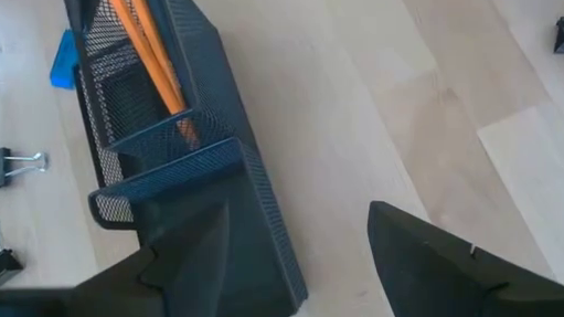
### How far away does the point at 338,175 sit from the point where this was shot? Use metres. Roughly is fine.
0.24 m

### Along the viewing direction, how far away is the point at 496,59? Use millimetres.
234 mm

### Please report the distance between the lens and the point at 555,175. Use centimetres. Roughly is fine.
22 cm

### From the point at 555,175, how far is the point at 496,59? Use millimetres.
80 mm

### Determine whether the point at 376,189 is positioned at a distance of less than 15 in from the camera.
Yes

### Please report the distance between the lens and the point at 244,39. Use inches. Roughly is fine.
11 in

